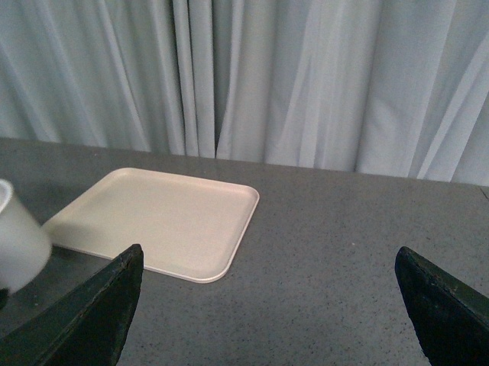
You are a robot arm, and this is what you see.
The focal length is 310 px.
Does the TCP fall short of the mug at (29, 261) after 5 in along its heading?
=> Yes
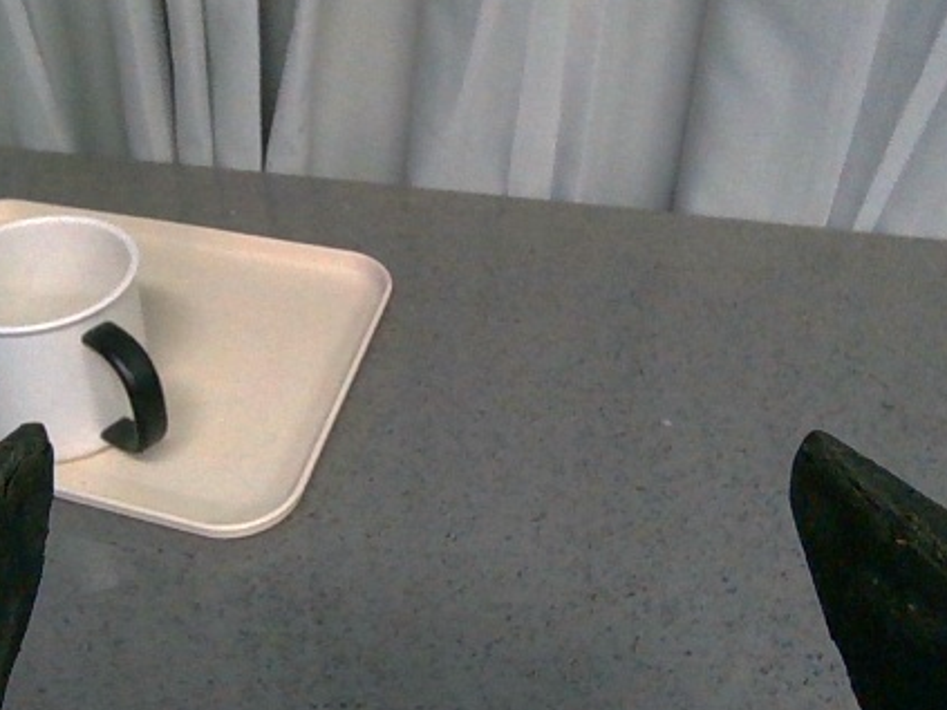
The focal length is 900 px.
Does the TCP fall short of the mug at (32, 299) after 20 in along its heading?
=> No
